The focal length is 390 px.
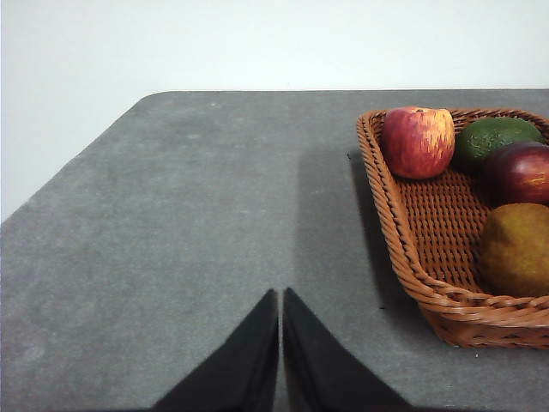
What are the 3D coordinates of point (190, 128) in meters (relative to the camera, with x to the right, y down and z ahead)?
(-0.132, -0.114, 0.570)

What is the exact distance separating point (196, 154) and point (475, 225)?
325mm

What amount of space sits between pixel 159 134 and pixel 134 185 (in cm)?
14.9

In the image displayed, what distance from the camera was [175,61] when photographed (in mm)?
688

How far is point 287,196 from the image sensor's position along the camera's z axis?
40.4 cm

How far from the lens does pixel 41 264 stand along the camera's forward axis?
12.60 inches

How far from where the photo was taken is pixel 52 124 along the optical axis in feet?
2.455

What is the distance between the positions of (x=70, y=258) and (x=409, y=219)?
0.957 ft

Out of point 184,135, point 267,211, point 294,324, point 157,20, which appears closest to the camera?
point 294,324

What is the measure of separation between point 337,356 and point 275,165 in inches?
15.37

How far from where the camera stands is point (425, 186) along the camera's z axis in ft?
1.281

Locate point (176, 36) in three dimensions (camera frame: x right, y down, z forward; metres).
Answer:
(-0.178, -0.289, 0.666)

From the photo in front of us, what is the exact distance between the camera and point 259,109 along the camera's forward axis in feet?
2.081

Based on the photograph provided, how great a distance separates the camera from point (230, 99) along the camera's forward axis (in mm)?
677

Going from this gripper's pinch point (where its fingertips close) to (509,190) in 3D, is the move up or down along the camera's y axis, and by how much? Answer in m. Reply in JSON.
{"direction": "up", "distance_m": 0.043}

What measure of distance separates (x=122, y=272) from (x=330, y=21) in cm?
53.4

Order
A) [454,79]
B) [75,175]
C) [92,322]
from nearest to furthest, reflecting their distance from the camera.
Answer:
1. [92,322]
2. [75,175]
3. [454,79]

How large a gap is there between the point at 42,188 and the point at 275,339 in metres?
0.418

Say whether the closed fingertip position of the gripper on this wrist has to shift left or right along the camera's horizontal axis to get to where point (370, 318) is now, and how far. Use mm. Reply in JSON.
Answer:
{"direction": "right", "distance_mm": 60}

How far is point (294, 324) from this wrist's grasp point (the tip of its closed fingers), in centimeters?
2.7

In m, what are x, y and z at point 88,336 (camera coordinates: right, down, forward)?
(-0.127, 0.086, 0.259)

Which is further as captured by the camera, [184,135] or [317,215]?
[184,135]

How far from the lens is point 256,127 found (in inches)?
22.36

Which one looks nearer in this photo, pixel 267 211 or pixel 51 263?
pixel 51 263

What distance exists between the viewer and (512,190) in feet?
1.073

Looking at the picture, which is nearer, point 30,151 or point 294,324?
point 294,324

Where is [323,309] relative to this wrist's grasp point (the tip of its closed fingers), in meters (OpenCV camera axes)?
(0.029, 0.043, 0.150)
